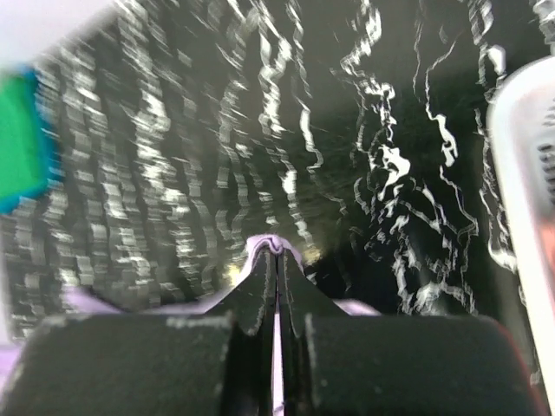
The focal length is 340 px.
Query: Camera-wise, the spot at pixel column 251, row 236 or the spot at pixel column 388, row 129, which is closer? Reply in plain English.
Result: The spot at pixel column 388, row 129.
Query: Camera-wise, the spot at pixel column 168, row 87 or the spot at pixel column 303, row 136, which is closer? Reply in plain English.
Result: The spot at pixel column 303, row 136.
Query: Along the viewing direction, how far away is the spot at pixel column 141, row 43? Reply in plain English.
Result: It's roughly 51.7 cm from the lens.
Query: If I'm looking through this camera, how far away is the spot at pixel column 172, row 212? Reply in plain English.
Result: About 50.2 cm.
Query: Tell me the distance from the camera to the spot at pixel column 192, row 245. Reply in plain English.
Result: That's 48.6 cm.
